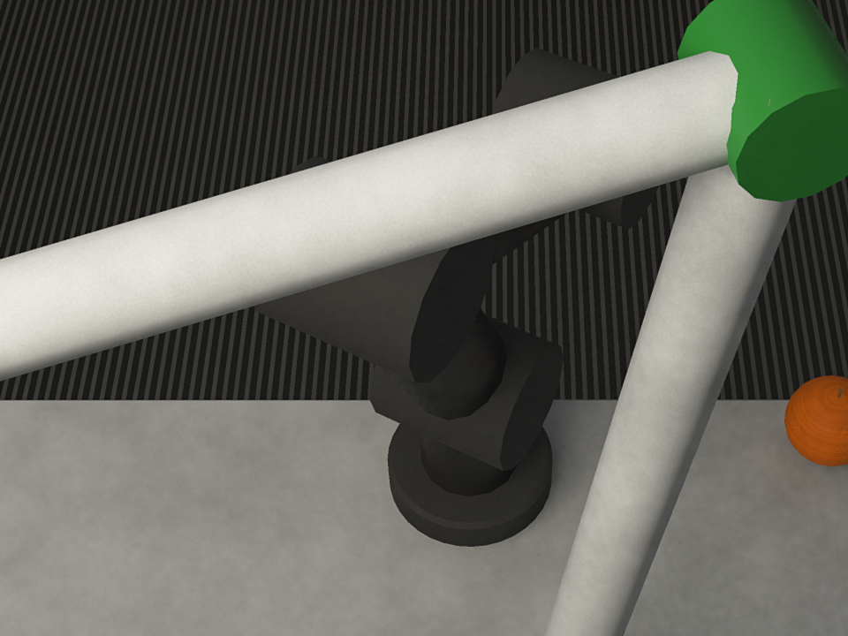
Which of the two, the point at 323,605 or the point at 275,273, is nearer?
the point at 275,273

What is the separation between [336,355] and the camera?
251.9 centimetres

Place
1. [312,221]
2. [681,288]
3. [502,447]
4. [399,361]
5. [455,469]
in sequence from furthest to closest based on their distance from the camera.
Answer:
[455,469]
[502,447]
[399,361]
[681,288]
[312,221]

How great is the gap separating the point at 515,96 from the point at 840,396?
0.366m

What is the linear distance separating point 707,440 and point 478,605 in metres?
0.244

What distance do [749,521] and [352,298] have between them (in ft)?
1.661

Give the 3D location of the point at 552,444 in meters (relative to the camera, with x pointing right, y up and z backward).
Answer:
(0.107, -0.106, -1.273)

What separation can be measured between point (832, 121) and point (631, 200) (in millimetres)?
564

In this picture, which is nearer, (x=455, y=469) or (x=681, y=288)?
(x=681, y=288)

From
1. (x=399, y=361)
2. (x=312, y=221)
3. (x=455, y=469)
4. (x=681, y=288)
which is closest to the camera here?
(x=312, y=221)

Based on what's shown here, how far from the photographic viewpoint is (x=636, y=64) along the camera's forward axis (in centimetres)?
291.9

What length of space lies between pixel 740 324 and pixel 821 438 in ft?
2.018

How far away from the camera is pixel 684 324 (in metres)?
0.623

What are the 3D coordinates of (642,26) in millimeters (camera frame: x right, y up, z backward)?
(428, 569, -2983)

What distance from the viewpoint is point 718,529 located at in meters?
1.217

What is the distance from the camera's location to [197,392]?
2484 millimetres

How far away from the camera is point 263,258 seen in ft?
1.714

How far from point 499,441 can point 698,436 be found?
0.411 m

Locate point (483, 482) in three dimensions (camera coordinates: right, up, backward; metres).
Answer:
(0.047, -0.129, -1.193)

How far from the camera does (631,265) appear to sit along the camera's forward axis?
261.2 centimetres

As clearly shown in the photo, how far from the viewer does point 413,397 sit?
1.063 m

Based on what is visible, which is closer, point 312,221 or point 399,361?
point 312,221

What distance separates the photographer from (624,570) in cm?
76.7
